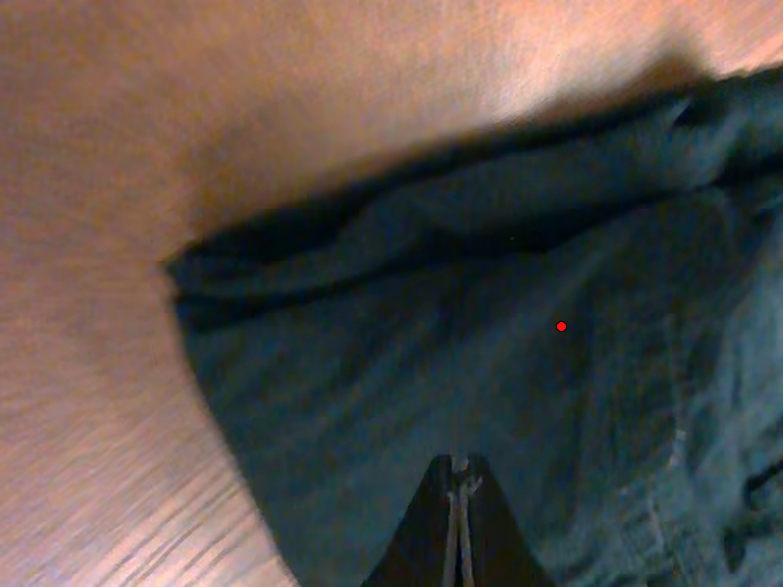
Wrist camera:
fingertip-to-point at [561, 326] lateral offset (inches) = right 1.5
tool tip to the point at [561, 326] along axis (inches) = 4.6
